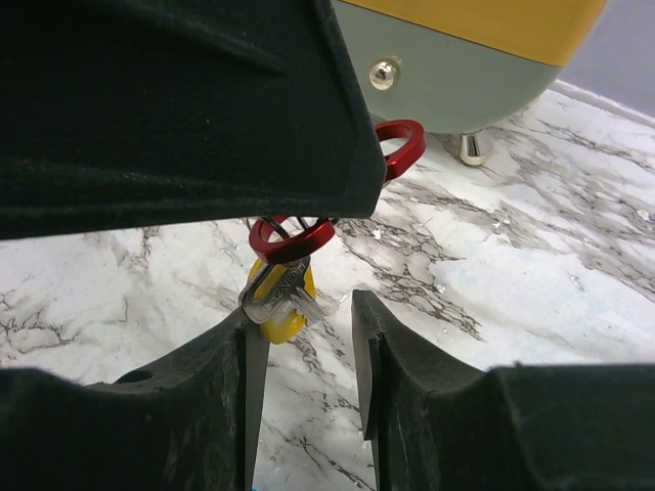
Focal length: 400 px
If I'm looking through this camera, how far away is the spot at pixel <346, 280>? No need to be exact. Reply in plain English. In this image, the depth of the spot at pixel <346, 280> is roughly 24 centimeters.
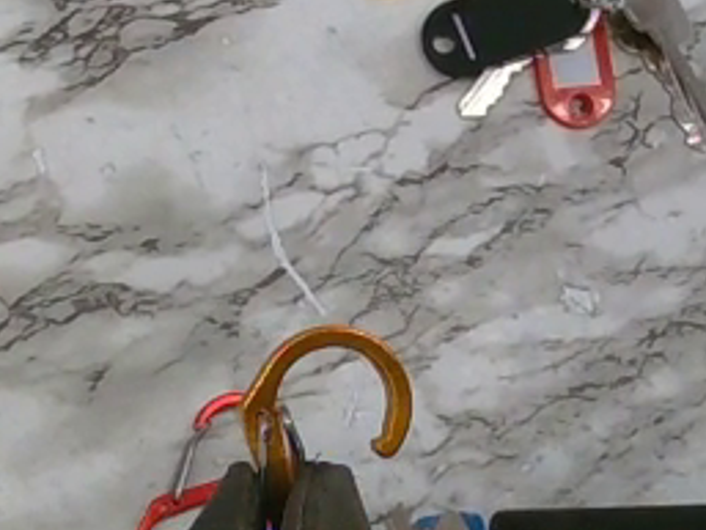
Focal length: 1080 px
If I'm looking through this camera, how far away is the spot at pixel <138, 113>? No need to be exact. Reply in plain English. In this image, the depth of the spot at pixel <138, 113> is roughly 28 centimeters.
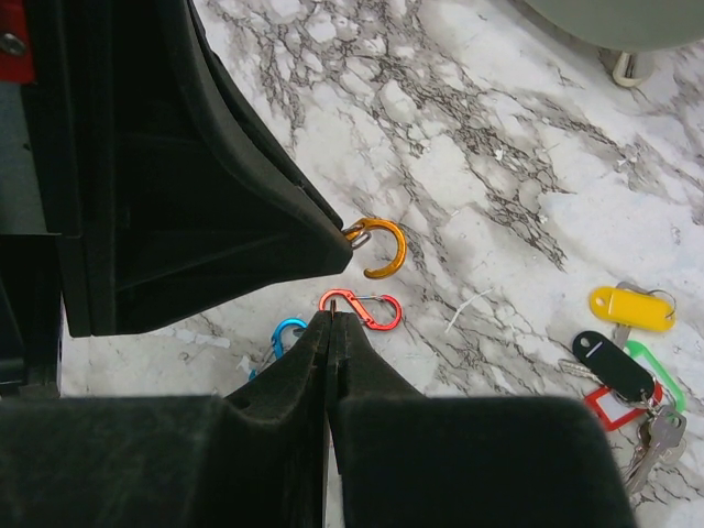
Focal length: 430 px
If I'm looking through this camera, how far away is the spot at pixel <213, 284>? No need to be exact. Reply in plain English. In this image, the depth of the spot at pixel <213, 284> is roughly 13 centimeters.
